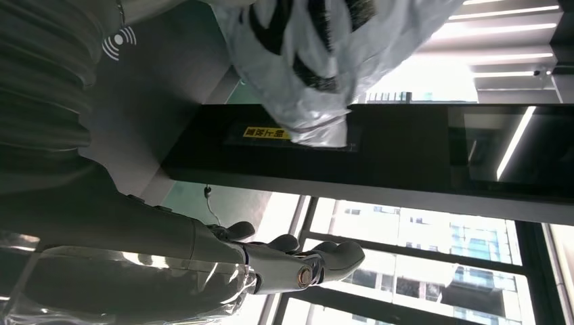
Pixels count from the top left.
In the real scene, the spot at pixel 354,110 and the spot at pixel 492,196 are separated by 20 centimetres, point to point.
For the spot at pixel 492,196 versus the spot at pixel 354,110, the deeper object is the spot at pixel 354,110.
